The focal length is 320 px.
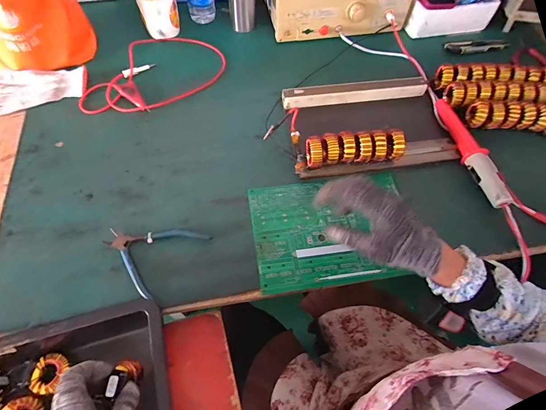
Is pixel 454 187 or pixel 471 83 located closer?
pixel 454 187

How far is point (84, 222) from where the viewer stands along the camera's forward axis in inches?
20.04

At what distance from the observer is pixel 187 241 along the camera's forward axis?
1.611 feet

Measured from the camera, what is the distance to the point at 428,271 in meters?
0.349

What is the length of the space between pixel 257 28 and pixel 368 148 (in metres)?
0.479

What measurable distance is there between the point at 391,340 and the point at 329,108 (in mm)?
455

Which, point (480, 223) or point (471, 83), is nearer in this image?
point (480, 223)

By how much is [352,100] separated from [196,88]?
12.72 inches

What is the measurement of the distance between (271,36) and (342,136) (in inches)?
15.16

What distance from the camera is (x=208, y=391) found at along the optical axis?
0.424 metres

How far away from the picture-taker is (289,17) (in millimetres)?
718

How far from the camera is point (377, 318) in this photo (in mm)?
567

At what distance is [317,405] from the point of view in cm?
51.3

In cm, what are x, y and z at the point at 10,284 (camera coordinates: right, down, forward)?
(-37.6, 11.4, 45.9)

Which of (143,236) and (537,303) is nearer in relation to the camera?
(537,303)

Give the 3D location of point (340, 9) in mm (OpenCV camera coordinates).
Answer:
(149, -432, 711)

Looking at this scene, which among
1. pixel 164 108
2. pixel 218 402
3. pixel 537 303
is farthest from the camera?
pixel 164 108

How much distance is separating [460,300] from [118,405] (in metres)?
0.380

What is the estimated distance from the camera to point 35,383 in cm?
40.0

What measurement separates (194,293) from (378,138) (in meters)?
0.378

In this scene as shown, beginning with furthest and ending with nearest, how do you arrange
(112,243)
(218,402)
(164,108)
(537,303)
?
(164,108) → (112,243) → (218,402) → (537,303)

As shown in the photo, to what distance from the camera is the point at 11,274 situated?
46.6 cm

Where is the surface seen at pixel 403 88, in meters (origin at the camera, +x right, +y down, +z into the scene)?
(0.268, -0.239, 0.660)
